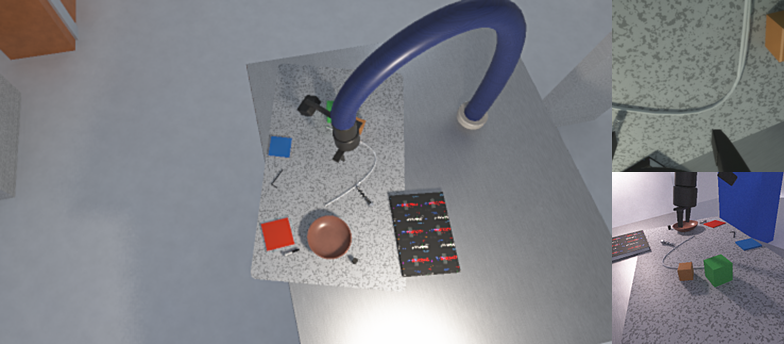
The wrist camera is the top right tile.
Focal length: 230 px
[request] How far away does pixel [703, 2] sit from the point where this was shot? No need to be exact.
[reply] 20 cm
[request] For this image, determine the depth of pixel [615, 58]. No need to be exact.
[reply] 22 cm
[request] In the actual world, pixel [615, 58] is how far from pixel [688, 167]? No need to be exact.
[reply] 21 cm
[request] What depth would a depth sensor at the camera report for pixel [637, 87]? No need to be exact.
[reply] 24 cm
